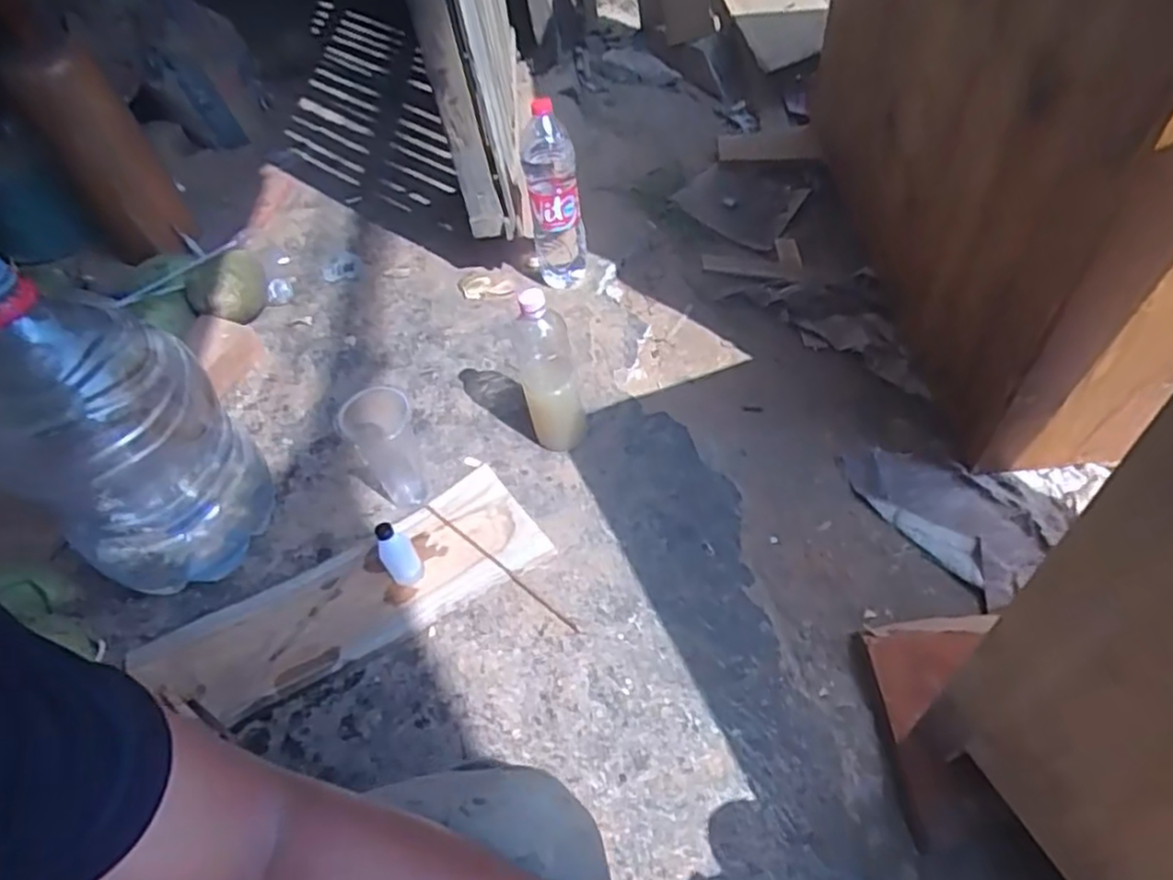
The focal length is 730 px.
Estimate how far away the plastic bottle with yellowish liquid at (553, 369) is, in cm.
99.6
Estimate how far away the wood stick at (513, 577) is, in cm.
95.6
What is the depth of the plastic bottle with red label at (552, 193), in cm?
123.7
